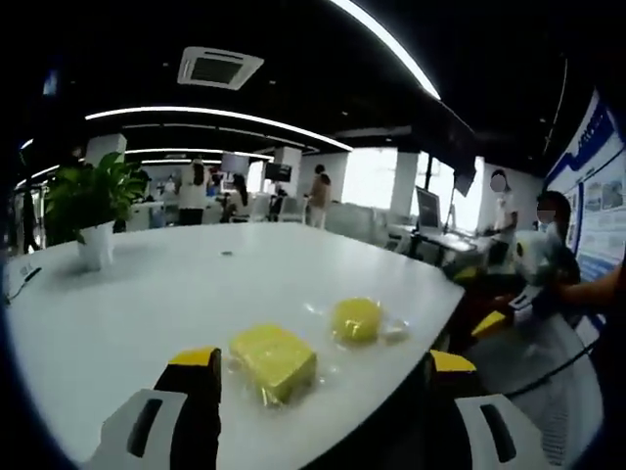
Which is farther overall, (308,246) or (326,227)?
(326,227)

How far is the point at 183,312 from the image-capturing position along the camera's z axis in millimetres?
292

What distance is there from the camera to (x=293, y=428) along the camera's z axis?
0.496 ft

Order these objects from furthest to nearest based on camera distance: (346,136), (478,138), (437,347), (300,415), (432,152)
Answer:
(346,136)
(478,138)
(432,152)
(437,347)
(300,415)

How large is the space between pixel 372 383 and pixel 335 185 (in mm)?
6068

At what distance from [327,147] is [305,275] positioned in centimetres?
623.1

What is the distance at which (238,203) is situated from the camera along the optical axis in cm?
274.2

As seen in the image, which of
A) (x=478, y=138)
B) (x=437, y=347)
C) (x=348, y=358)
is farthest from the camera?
(x=478, y=138)

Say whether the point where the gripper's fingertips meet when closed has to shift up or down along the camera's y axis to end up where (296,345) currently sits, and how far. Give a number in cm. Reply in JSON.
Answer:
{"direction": "down", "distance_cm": 5.3}

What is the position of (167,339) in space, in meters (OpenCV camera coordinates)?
(-0.229, 0.121, 0.222)

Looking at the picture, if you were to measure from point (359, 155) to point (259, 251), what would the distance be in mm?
5505

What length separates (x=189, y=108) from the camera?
239.6 cm

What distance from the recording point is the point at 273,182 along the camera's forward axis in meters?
3.668

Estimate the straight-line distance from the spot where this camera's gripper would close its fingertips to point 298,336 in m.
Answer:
0.196

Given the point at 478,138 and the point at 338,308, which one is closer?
the point at 338,308

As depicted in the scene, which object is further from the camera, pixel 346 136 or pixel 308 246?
pixel 346 136

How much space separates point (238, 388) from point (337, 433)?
0.120 metres

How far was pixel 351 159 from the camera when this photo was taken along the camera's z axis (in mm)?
5439

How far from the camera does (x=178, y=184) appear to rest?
2.133 m

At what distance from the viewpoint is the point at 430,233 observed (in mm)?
1000

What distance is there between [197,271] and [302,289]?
10.87 inches

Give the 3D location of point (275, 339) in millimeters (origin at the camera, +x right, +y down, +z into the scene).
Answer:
(-57, 98, 227)

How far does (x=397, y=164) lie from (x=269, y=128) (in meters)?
3.431

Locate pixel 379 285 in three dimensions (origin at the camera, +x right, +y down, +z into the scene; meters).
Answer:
(0.149, 0.078, 0.540)

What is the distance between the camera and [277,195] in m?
3.575

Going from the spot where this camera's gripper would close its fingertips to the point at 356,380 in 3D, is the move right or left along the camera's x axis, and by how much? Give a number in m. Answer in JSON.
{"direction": "right", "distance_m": 0.044}

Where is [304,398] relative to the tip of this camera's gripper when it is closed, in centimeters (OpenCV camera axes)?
(-1.9, 10.8, 6.8)
